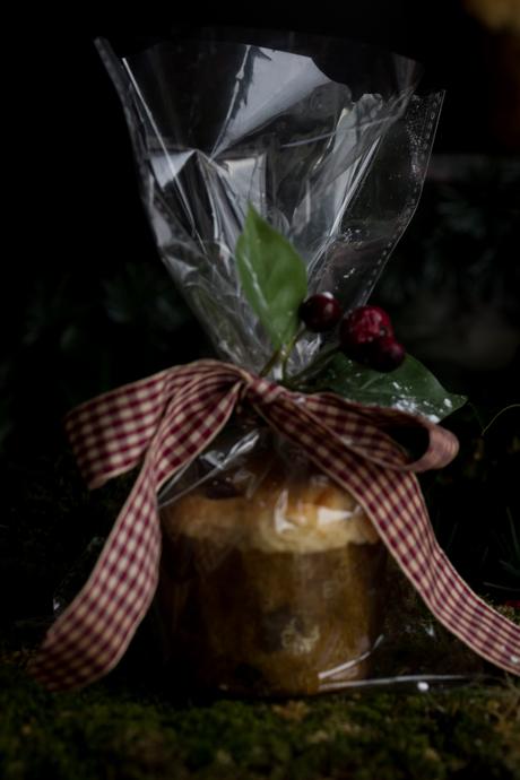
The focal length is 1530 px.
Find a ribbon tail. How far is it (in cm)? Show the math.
Position in the image: (106, 598)
Endpoints: (61, 689), (149, 467)
Span in the image = √((149 − 61)² + (689 − 467)²) = 239 px
Real span ≈ 7.9 cm
Distance from the camera = focal length × real span ÷ span in the image = 1530 × 7.9 ÷ 239 = 50.6 cm
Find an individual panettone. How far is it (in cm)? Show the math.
Position in the image: (271, 582)
Endpoints: (204, 485), (339, 679)
Span in the image = √((339 − 204)² + (679 − 485)²) = 236 px
Real span ≈ 8.1 cm
Distance from the camera = focal length × real span ÷ span in the image = 1530 × 8.1 ÷ 236 = 52.5 cm
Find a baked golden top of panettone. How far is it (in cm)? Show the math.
Position in the image: (274, 516)
Endpoints: (163, 516), (369, 520)
Span in the image = √((369 − 163)² + (520 − 516)²) = 206 px
Real span ≈ 7.0 cm
Distance from the camera = focal length × real span ÷ span in the image = 1530 × 7.0 ÷ 206 = 52.0 cm
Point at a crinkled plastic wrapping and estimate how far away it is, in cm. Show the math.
Position in the image: (251, 488)
Endpoints: (265, 45), (296, 692)
Span in the image = √((296 − 265)² + (692 − 45)²) = 648 px
Real span ≈ 23.6 cm
Distance from the camera = focal length × real span ÷ span in the image = 1530 × 23.6 ÷ 648 = 55.7 cm
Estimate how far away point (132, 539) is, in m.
0.509
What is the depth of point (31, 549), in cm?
63.6
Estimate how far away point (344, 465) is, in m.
0.527
